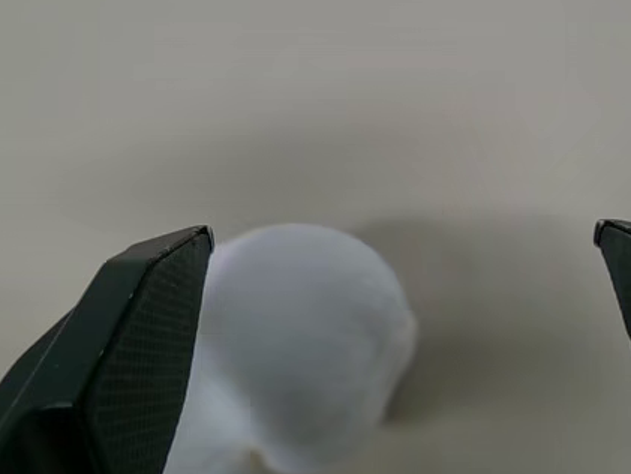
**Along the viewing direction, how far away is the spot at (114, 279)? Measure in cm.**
The camera is 7.6cm from the spot at (114, 279).

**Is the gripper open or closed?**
The gripper is open.

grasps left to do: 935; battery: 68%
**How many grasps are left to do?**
935 grasps

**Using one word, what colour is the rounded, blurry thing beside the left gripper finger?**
White

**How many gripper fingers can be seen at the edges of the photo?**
Two fingers

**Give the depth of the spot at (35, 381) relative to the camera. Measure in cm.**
I'd say 6.4cm.

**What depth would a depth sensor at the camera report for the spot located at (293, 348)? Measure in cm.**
Roughly 10.6cm.

